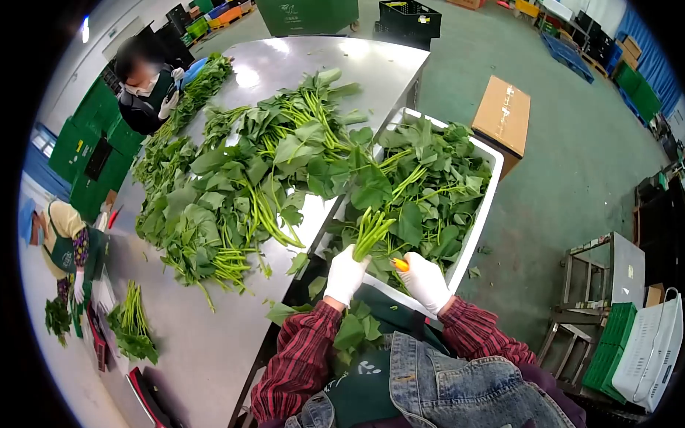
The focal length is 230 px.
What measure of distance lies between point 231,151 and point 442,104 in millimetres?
1505

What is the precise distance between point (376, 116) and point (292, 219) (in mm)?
362

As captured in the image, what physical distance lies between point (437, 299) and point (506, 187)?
3.907ft

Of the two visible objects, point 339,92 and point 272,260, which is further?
point 339,92

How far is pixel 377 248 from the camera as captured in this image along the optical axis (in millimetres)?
642

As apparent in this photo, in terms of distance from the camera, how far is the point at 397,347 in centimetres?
25.1

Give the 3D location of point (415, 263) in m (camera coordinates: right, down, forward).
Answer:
(0.132, 0.090, 0.391)

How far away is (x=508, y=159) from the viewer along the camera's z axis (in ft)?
2.690

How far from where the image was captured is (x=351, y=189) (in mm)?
613

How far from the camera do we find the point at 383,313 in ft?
1.449

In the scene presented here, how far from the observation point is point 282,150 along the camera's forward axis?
18.67 inches

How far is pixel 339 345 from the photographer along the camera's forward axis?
32.2 centimetres

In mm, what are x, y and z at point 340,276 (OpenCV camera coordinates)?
(-5, 114, 400)

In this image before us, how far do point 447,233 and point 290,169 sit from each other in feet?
1.514

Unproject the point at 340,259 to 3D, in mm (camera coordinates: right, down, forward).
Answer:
(-4, 86, 422)

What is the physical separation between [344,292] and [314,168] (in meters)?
0.273

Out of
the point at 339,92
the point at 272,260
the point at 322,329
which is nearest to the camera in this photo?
the point at 322,329

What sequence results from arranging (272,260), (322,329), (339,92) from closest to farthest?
(322,329) < (272,260) < (339,92)

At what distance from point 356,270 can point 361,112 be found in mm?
447

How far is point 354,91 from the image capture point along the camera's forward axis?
2.107 ft

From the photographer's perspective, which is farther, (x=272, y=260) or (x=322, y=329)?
(x=272, y=260)

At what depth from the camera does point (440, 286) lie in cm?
37.2
